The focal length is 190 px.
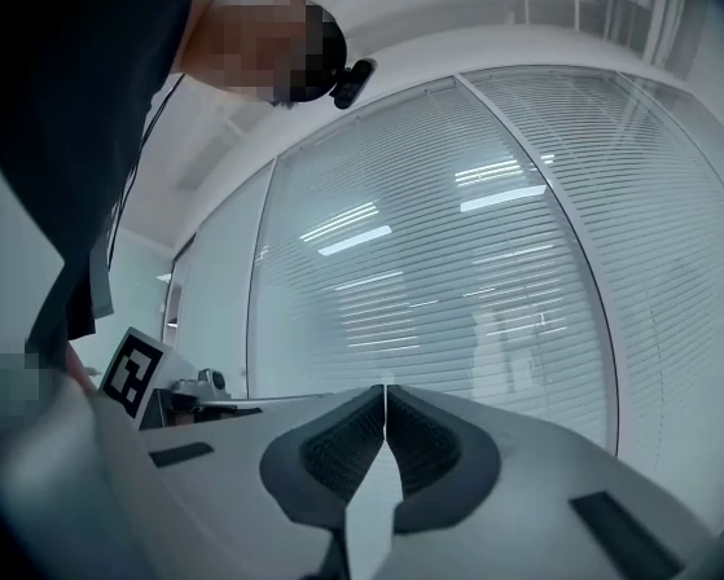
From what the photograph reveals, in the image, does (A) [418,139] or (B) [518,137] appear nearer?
(B) [518,137]

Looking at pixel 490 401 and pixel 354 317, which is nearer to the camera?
pixel 490 401

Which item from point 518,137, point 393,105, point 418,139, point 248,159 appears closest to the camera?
point 518,137

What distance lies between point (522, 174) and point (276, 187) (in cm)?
103.1

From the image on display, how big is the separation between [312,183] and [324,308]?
0.548 m

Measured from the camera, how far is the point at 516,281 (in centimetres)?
33.7

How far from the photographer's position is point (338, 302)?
54.5 centimetres

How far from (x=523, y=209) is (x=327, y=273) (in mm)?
559

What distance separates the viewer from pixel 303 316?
23.44 inches

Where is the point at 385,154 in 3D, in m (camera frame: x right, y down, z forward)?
(0.075, -0.483, 0.608)

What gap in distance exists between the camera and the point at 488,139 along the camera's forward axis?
42.8 centimetres

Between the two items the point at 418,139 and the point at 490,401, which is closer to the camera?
the point at 490,401

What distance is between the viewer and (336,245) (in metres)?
0.600

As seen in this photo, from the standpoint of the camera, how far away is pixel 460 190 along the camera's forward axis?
443 millimetres

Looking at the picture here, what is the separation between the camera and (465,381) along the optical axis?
0.346 meters

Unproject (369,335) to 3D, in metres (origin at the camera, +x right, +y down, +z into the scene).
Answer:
(0.018, 0.114, 0.476)

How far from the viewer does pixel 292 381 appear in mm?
563

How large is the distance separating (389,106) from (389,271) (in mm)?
819

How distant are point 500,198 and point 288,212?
2.522 feet

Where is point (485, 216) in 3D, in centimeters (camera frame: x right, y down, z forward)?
(29.3, -17.7, 39.8)

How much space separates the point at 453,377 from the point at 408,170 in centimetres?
59.1

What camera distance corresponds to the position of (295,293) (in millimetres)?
635

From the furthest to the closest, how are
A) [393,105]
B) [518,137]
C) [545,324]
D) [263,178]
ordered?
[263,178] → [393,105] → [518,137] → [545,324]
